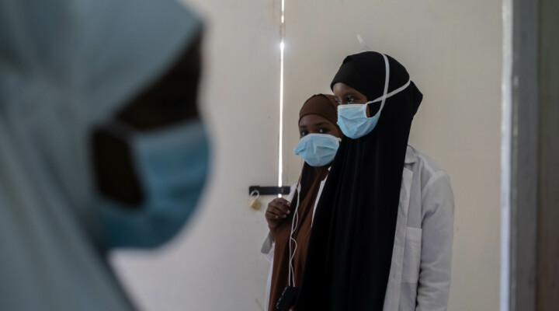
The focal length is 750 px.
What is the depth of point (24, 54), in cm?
63.0
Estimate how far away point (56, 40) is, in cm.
63.4
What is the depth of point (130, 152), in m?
0.663
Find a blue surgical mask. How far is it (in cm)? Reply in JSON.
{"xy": [160, 186], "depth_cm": 67.4}
